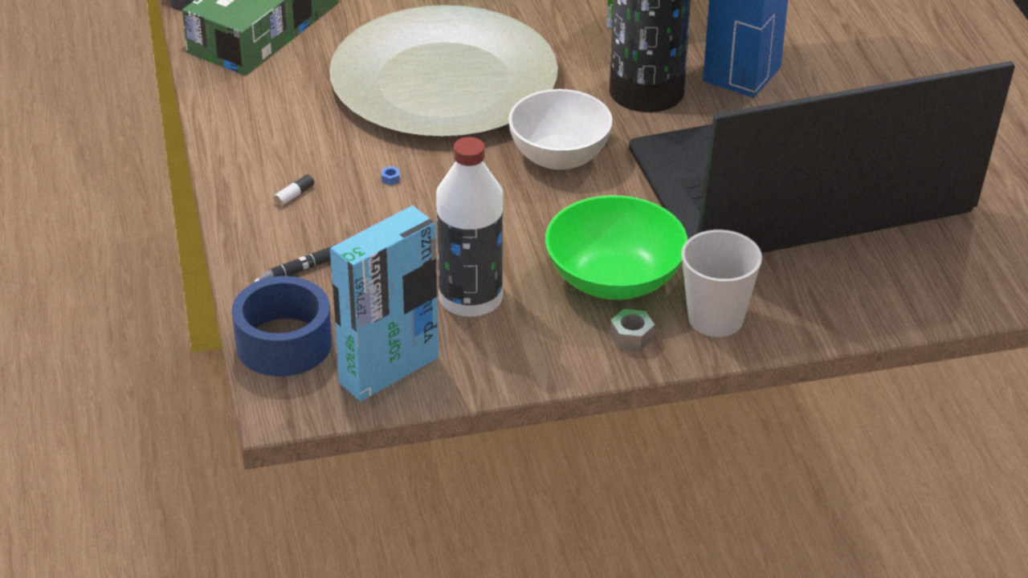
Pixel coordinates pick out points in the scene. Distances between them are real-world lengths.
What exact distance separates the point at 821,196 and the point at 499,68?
475 millimetres

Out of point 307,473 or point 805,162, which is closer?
point 805,162

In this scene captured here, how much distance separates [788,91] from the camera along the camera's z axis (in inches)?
96.50

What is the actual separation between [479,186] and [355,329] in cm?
19.3

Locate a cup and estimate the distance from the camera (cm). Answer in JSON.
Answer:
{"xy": [719, 280], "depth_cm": 206.1}

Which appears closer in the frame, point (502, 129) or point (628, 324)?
point (628, 324)

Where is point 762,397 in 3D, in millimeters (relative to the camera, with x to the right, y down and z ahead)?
(380, 166, 3201)

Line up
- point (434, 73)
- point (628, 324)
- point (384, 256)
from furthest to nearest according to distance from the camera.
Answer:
point (434, 73) > point (628, 324) > point (384, 256)

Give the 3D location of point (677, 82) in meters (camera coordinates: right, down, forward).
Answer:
(0.188, -0.237, 2.406)

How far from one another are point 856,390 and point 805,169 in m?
1.12

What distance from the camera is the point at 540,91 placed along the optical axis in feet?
7.93

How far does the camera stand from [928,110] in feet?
7.02

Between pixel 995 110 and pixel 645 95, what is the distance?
419mm

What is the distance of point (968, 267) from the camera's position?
2.21 meters

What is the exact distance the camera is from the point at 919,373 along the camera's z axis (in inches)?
127.72

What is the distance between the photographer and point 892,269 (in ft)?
7.24

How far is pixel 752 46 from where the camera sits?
2397mm

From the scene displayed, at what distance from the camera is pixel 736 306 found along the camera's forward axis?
2094 millimetres

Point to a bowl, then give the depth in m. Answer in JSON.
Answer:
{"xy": [615, 246], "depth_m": 2.224}
